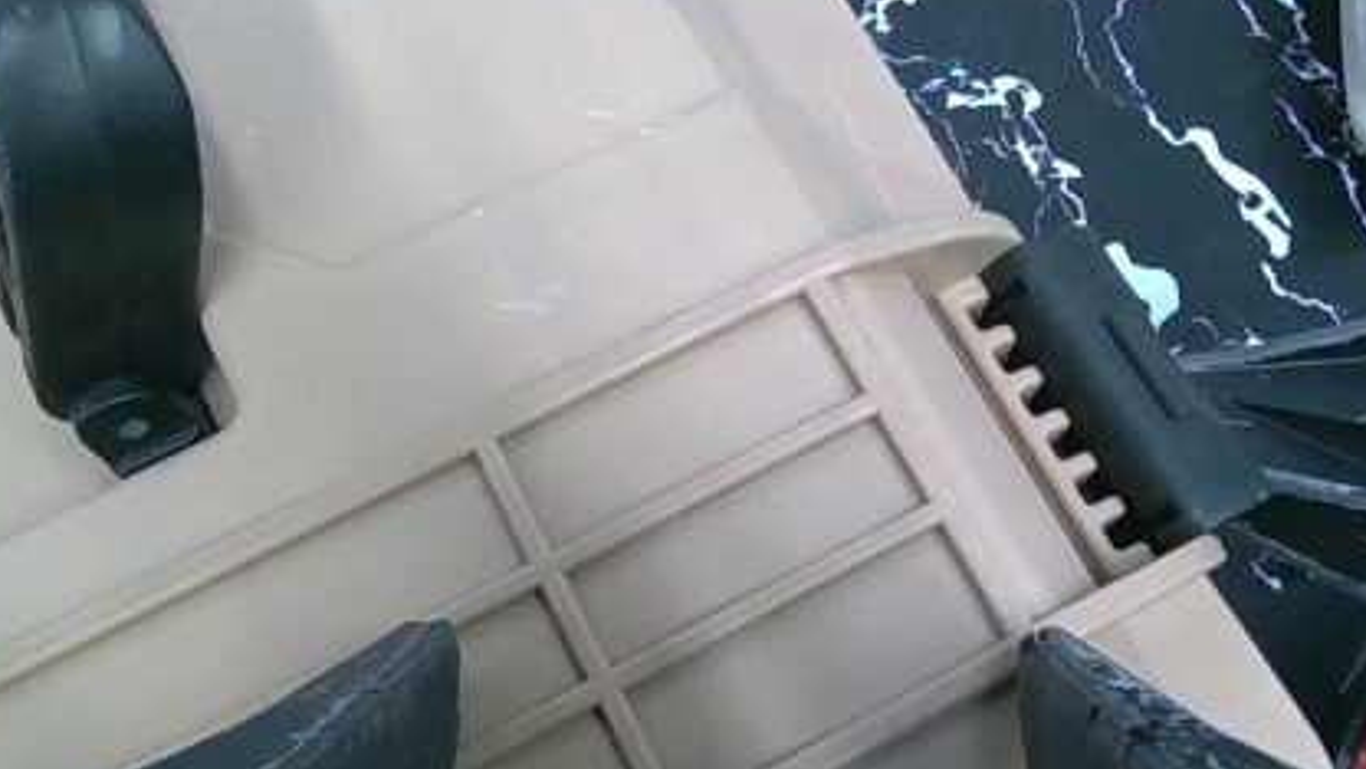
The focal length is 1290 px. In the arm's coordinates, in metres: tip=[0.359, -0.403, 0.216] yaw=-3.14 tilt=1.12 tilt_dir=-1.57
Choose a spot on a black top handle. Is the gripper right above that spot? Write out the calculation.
Black top handle: at (8, 27)
Going straight down, the gripper lands at: (734, 661)
Error right in the image ≈ -0.080 m
Error up in the image ≈ 0.062 m
Image right, in the arm's axes = (cos(yaw), sin(yaw)) = (cos(-3.14), sin(-3.14)) = (-1.000, -0.002)
Image up, in the arm's axes = (-sin(yaw), cos(yaw)) = (0.002, -1.000)
Move = error right * image right + error up * image up = -0.080 * (-1.000, -0.002) + 0.062 * (0.002, -1.000) = (0.080, -0.062) m
Goal = tip + move = (0.359, -0.403) + (0.080, -0.062) = (0.439, -0.465) m
Distance to move = sqrt(0.080^2 + (-0.062)^2) = 0.101 m
Lined up (within 0.02 m)? 0.101 >= 0.02, so no
